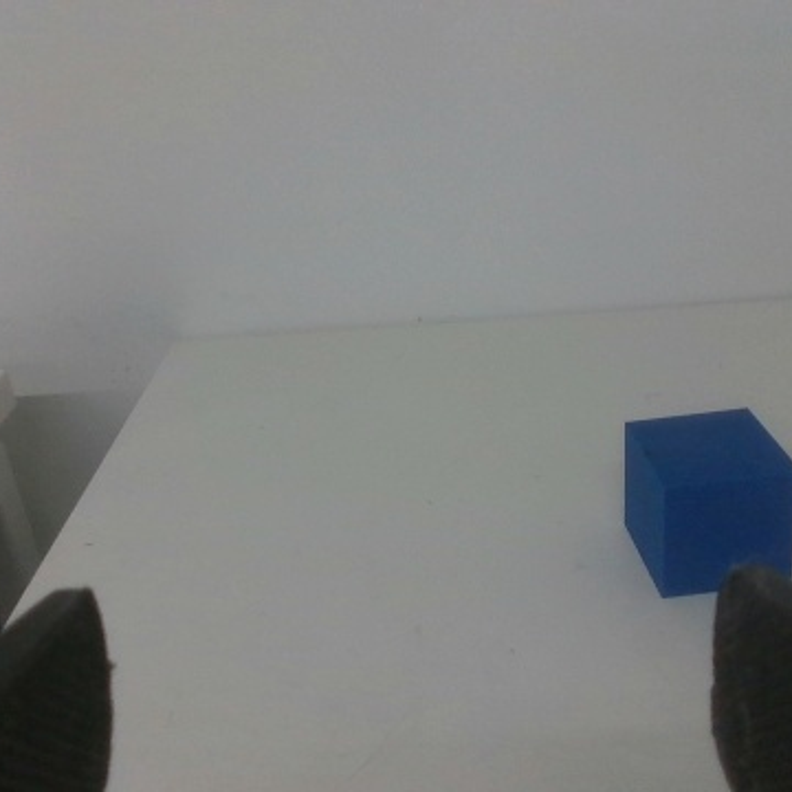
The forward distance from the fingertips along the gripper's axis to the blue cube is 23.2 cm.
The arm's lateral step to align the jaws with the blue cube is 11.6 cm right.
